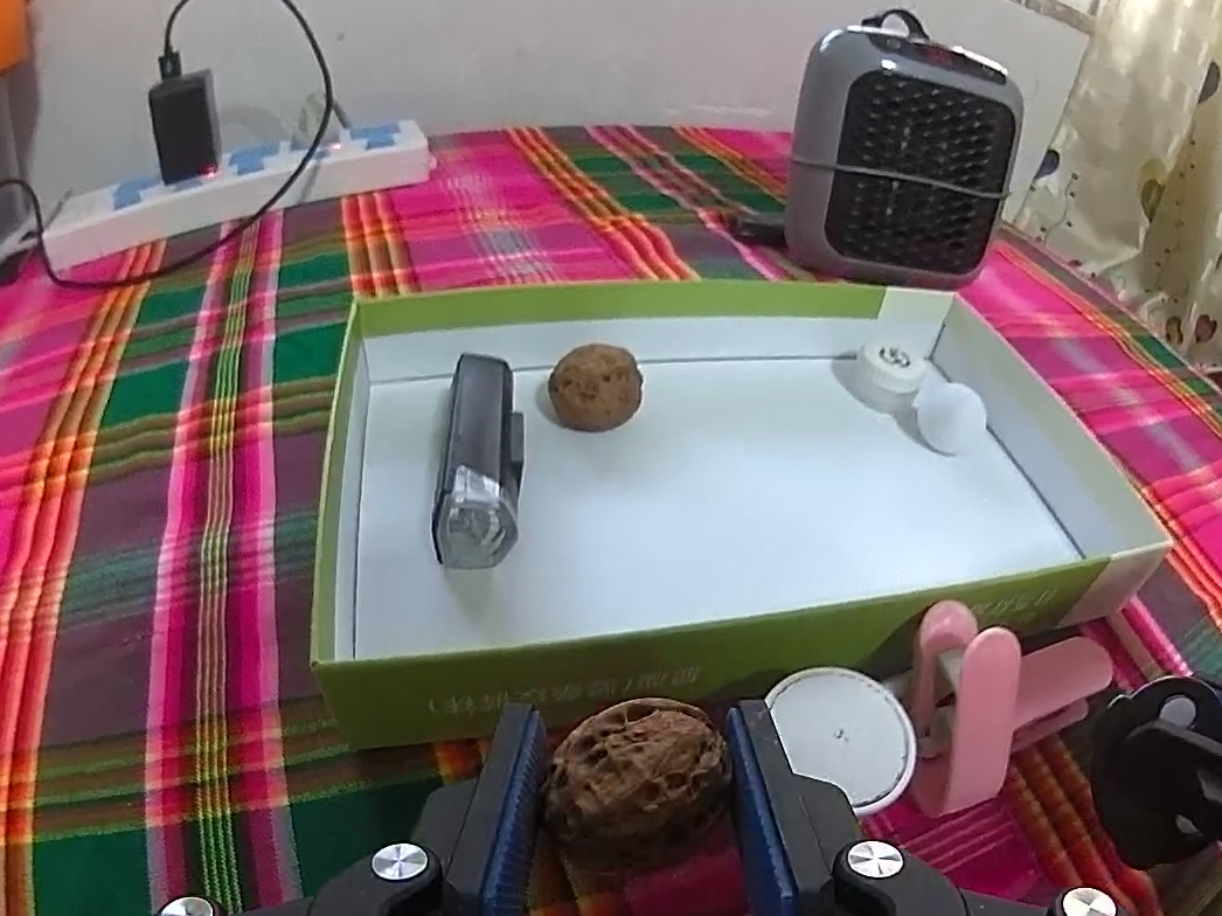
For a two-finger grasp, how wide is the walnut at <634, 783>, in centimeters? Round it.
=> 3
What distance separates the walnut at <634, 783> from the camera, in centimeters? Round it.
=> 10
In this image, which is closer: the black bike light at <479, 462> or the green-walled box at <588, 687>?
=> green-walled box
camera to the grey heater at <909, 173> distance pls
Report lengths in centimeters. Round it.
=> 29
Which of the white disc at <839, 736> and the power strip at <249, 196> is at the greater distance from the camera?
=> power strip
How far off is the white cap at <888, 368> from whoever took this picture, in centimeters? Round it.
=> 25
